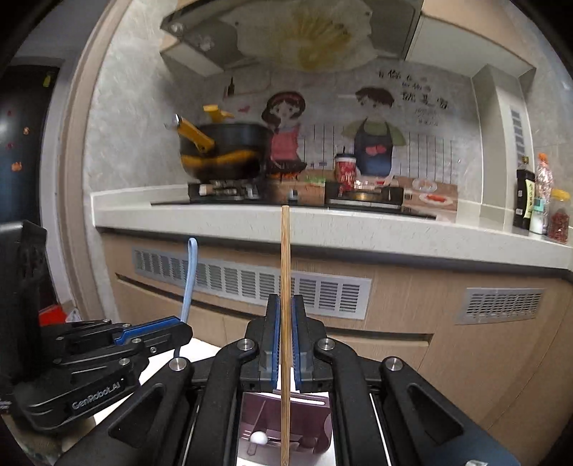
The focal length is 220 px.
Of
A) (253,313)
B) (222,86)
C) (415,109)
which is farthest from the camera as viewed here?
(222,86)

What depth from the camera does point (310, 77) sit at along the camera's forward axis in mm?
764

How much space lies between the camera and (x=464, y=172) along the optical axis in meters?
0.67

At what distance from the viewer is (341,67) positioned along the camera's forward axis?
2.290ft

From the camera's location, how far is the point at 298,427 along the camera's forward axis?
9.53 inches

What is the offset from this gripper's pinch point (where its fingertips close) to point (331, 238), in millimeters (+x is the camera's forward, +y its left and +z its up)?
(194, -67, 44)

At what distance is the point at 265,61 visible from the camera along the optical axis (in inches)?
30.97

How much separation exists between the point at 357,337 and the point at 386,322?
6.8 cm

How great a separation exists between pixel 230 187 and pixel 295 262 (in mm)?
376

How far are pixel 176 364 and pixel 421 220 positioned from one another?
1.086 ft

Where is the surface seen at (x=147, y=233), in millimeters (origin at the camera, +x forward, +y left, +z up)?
(468, 338, 23)

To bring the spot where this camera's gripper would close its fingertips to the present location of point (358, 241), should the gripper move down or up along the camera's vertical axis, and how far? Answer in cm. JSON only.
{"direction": "up", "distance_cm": 3.9}

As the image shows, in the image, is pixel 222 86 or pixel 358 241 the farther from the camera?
pixel 222 86

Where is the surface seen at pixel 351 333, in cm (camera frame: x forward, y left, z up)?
(38.8, -12.8, -17.5)

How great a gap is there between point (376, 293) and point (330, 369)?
1.025 feet

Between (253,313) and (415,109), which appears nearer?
(253,313)

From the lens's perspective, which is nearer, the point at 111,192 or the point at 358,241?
the point at 358,241

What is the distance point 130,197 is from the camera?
0.65 m

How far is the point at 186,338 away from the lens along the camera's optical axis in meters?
0.15

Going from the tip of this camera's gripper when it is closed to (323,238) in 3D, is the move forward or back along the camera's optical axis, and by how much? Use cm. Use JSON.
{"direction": "forward", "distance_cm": 19.8}

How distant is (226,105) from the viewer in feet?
2.94

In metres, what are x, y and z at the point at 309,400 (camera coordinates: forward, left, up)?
(0.238, -0.033, -0.210)

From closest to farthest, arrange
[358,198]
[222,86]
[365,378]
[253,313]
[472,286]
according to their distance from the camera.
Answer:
[365,378]
[472,286]
[253,313]
[358,198]
[222,86]

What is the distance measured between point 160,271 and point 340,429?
1.781 feet

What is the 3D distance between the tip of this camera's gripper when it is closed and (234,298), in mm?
326

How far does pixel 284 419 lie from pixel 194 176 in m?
0.67

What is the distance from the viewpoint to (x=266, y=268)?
1.288ft
